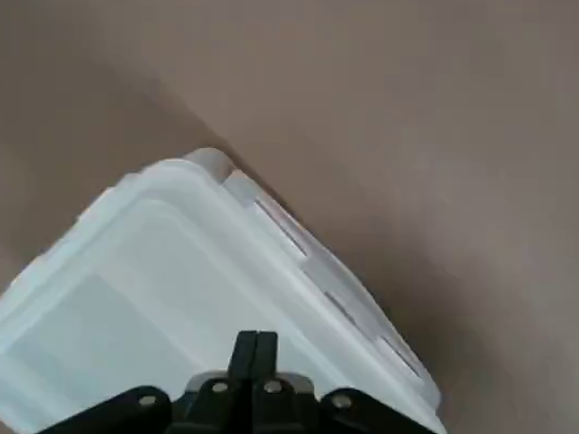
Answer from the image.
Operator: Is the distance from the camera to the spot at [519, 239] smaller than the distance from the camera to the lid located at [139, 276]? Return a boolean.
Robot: False
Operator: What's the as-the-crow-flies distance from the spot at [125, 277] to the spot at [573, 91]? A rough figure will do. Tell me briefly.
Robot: As the crow flies, the spot at [125, 277] to the spot at [573, 91] is 30 cm.
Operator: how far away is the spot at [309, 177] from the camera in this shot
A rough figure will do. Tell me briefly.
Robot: From where the picture was taken, the spot at [309, 177] is about 30 cm away.
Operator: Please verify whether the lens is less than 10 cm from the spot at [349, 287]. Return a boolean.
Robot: False
